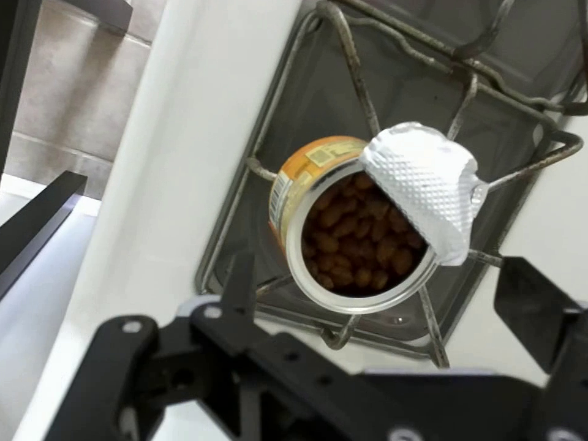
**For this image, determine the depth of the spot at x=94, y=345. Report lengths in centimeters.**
10.0 cm

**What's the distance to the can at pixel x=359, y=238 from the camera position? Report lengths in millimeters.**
253 mm

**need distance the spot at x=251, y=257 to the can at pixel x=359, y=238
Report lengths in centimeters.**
11.3 cm

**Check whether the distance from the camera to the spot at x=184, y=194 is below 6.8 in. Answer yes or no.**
No

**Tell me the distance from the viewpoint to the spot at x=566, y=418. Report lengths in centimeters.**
7.3 cm

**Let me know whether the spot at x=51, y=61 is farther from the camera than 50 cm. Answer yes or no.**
Yes

